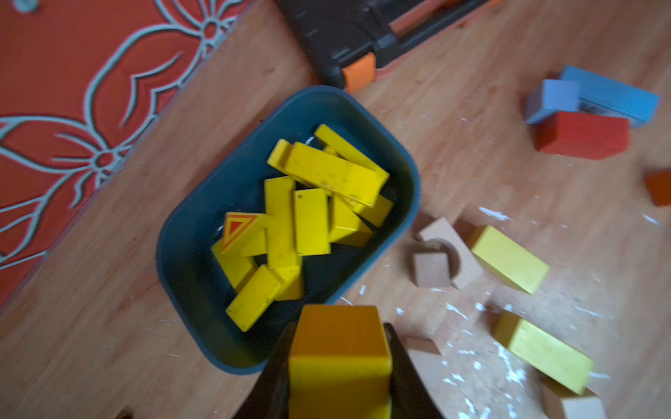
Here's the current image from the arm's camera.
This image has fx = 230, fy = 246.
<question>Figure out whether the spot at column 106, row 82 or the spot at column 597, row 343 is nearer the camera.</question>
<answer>The spot at column 597, row 343, it seems.</answer>
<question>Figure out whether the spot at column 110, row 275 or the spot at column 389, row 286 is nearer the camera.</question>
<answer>The spot at column 389, row 286, it seems.</answer>
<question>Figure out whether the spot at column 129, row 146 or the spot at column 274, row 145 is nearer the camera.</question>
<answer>The spot at column 274, row 145, it seems.</answer>
